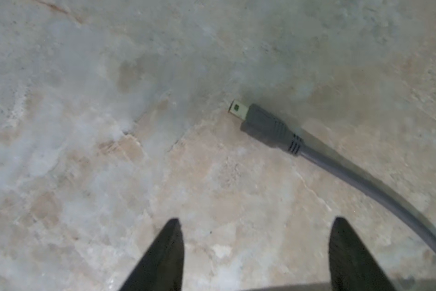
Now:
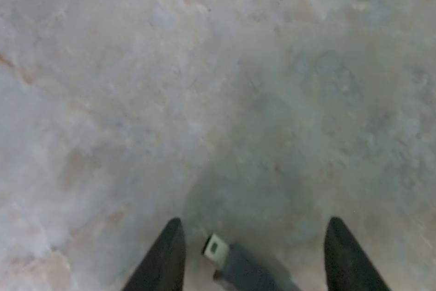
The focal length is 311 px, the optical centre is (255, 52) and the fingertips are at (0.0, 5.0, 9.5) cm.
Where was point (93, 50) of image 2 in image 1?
out of view
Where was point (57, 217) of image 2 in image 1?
[123, 112]
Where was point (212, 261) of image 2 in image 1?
[237, 116]
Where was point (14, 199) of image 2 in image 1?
[91, 105]
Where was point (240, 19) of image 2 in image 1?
out of view
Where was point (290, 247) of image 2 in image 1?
[295, 104]
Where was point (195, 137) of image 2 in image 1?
[208, 37]
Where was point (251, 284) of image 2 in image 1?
[267, 126]
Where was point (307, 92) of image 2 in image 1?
out of view
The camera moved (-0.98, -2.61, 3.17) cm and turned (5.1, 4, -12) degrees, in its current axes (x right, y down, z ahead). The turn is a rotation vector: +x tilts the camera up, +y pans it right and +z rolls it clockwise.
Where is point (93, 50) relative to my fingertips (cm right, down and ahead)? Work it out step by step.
Same point in image 1: out of view, so can't triangulate
Depth by eye: about 10.3 cm
Right of the camera = (x - centre x) * depth / focal length = (93 - 255) * 10.3 / 311 = -5.4 cm
Down from the camera = (y - centre y) * depth / focal length = (50 - 52) * 10.3 / 311 = -0.1 cm
Offset = (right, down, depth) - fingertips = (-5.4, -0.1, 10.3) - (0.0, 5.0, 9.5) = (-5.4, -5.1, 0.8) cm
Between the fingers? no
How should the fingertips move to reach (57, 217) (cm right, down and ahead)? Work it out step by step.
Same point in image 1: (123, 112)
Lens distortion: small
With the camera's turn undone = (123, 112) rotated by (-5.1, -4, 12) degrees = (81, 111)
Disparity in y = 111 - 217 = -106 px
Pixels from centre = 111 - 52 = 59 px
Depth = (focal length * move down - pixels from centre * move ahead) / disparity = (311 * (-2.61) - 59 * 3.17) / (-106) = (-811.71 - 187.03) / (-106) = -998.74 / (-106) = 9.4 cm
Right of the camera: about -6.0 cm
Down from the camera: about 4.7 cm
Offset = (right, down, depth) - fingertips = (-6.0, 4.7, 9.4) - (0.0, 5.0, 9.5) = (-6.0, -0.3, -0.1) cm
Between the fingers? no
